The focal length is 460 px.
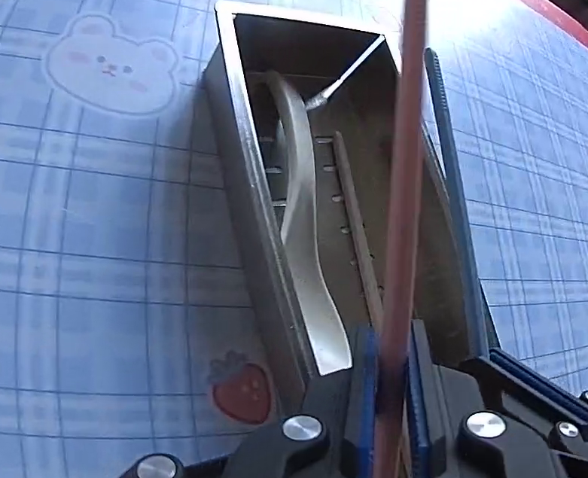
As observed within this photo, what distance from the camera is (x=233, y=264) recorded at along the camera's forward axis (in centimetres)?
19.6

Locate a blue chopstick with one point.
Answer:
(455,179)

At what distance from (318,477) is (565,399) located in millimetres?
109

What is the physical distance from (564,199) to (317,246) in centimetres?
24.5

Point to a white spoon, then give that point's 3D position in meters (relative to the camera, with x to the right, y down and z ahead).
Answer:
[304, 209], at (0.004, -0.012, 0.198)

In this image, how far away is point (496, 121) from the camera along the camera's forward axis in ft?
1.042

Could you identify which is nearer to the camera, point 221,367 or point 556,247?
point 221,367

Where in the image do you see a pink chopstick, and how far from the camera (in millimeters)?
[406,209], 115 millimeters

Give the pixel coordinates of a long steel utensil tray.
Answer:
(225, 104)

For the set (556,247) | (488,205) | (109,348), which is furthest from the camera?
(556,247)

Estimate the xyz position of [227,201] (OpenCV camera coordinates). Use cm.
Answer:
(-2.9, -1.6, 20.3)

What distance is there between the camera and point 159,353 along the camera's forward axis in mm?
171

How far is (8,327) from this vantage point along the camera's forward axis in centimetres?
14.7

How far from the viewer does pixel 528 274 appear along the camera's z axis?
0.279 m

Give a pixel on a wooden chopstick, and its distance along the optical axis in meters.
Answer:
(357, 224), 0.229 meters

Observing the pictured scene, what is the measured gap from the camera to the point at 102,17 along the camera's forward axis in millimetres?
200

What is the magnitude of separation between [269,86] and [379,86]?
0.059 m

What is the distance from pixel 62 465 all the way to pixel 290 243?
0.128 meters

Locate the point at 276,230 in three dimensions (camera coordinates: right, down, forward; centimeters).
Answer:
(-0.6, -0.3, 16.3)

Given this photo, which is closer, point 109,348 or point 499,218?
point 109,348

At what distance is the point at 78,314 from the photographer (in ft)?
0.530

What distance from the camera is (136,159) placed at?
19.0cm
